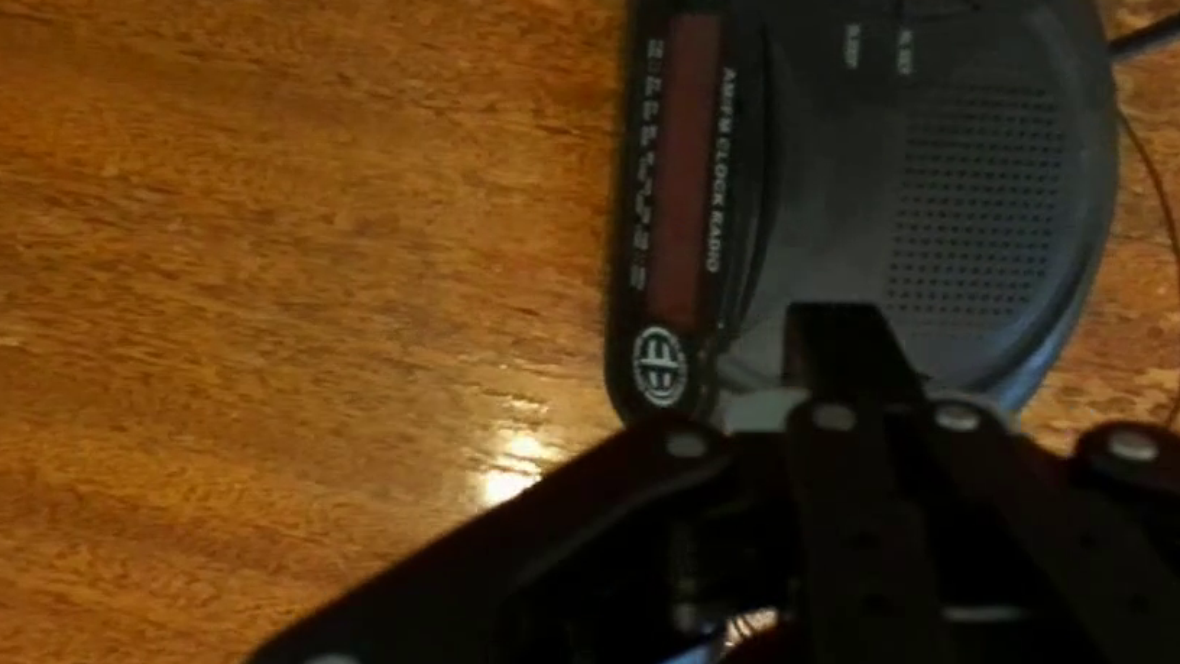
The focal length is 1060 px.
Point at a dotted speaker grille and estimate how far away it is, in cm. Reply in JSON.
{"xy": [984, 133], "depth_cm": 21.9}
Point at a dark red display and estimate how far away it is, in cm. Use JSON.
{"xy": [689, 90], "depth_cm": 23.4}
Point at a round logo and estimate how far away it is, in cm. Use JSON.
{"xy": [657, 343], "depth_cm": 25.0}
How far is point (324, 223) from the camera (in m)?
0.272
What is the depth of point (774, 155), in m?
0.221
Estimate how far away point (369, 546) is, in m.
0.291
